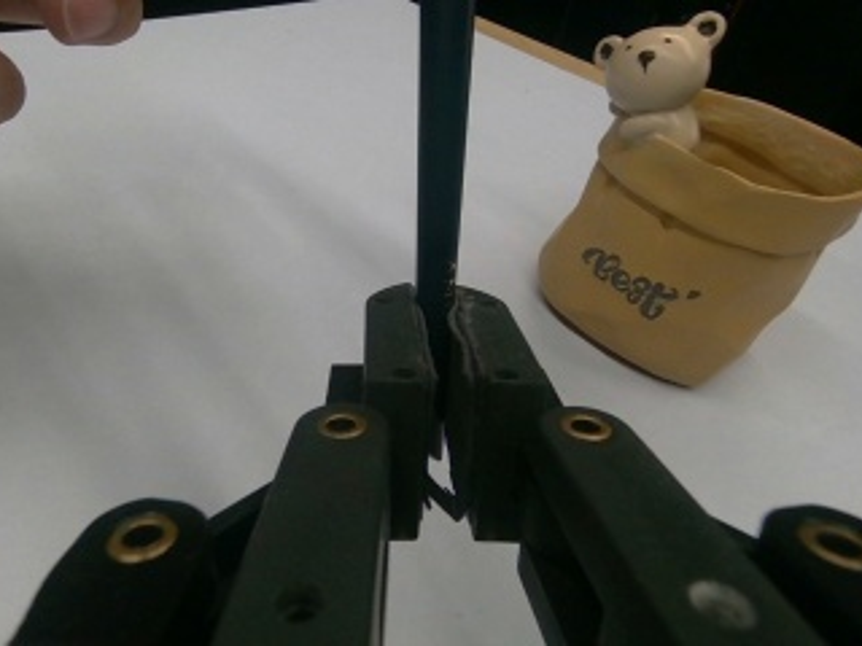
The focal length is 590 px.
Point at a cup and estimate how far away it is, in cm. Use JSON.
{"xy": [699, 265], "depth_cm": 17.4}
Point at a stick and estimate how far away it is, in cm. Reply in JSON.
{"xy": [443, 162], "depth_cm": 7.7}
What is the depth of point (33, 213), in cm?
23.6
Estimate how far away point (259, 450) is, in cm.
16.8
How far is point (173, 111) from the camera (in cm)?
31.6
